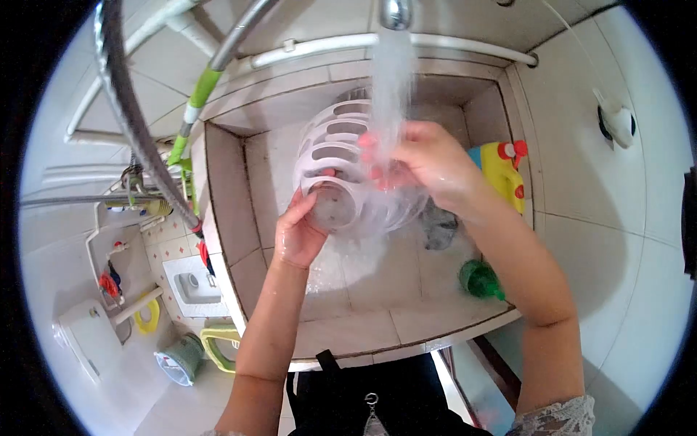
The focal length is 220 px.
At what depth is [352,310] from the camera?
574mm

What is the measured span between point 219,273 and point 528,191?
661mm

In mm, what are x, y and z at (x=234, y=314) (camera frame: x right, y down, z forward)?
(-256, 183, 377)

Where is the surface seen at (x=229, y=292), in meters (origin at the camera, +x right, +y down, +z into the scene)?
(-0.259, 0.136, 0.373)

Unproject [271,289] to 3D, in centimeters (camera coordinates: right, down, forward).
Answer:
(-11.9, 8.8, 27.7)

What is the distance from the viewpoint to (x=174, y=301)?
3.390ft

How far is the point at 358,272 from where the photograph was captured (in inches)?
22.11

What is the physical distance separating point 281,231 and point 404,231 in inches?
13.52

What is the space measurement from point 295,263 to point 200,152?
0.965 ft

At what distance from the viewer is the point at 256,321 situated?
0.26 meters

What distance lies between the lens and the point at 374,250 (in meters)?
0.56

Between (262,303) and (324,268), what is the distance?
28.8 centimetres

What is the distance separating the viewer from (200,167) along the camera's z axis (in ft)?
1.10

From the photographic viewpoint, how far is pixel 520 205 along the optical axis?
1.062ft

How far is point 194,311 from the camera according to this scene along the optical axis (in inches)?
41.08

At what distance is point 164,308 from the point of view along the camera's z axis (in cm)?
102.2
